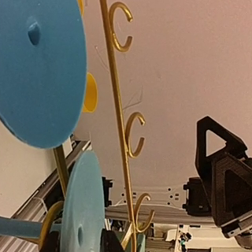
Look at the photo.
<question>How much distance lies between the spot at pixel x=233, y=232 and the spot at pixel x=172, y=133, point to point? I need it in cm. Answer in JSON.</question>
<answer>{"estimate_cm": 54.0}</answer>
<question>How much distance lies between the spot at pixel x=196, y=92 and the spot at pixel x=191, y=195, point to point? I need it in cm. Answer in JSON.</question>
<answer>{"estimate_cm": 27.6}</answer>
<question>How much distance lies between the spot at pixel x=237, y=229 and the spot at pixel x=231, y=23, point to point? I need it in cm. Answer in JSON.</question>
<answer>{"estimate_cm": 53.5}</answer>
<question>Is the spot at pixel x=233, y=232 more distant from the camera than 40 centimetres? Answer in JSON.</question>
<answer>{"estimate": false}</answer>
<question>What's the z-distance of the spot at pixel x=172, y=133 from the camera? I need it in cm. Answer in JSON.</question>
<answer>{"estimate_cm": 79.2}</answer>
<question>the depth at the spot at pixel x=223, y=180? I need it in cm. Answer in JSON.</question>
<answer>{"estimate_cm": 23.8}</answer>
